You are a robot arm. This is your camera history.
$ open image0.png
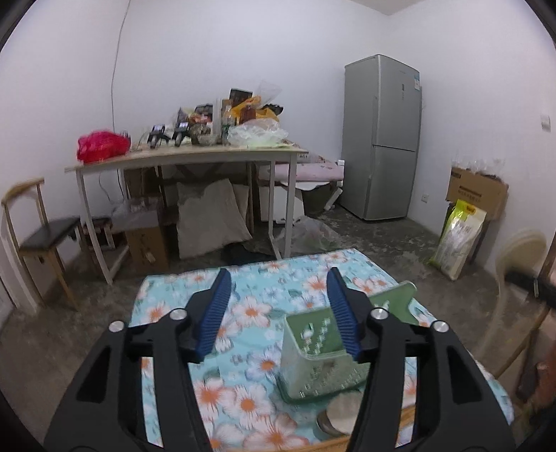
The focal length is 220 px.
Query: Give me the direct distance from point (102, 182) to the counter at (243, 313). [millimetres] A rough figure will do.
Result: 1950 millimeters
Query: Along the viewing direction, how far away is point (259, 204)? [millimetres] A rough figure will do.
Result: 1853 millimeters
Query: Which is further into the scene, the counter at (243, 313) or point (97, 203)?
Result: Point (97, 203)
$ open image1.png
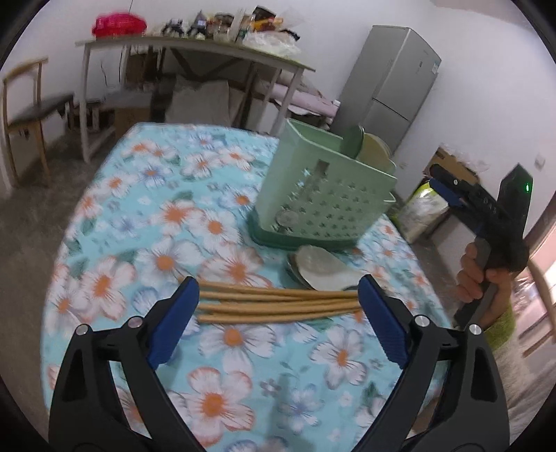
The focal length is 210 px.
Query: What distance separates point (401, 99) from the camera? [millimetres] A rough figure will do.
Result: 1604 millimeters
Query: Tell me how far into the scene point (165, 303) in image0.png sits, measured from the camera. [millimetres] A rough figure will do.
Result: 376 millimeters
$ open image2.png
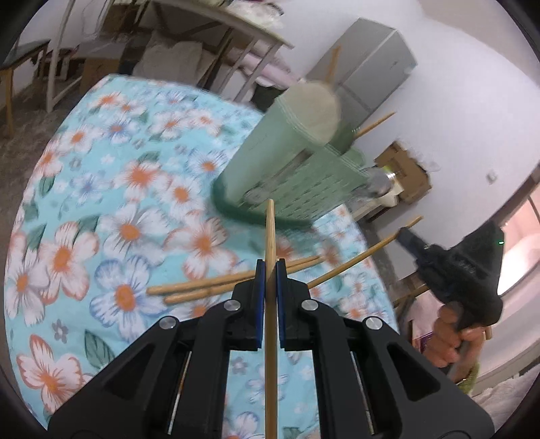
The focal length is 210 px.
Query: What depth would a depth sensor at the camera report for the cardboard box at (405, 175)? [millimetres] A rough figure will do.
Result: 1458 millimeters
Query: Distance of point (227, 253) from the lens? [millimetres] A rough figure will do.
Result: 212 millimeters
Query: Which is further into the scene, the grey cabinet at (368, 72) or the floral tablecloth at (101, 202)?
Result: The grey cabinet
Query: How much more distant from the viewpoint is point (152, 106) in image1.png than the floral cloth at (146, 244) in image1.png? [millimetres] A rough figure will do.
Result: 751 millimeters
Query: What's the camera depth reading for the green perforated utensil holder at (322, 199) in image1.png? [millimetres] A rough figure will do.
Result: 224 millimeters
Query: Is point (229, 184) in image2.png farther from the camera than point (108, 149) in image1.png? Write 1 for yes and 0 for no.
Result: 0
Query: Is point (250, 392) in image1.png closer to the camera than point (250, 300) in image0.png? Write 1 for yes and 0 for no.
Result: 1
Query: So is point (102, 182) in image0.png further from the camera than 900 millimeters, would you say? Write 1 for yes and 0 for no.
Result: 1
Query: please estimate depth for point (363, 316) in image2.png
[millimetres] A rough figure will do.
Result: 286 millimeters
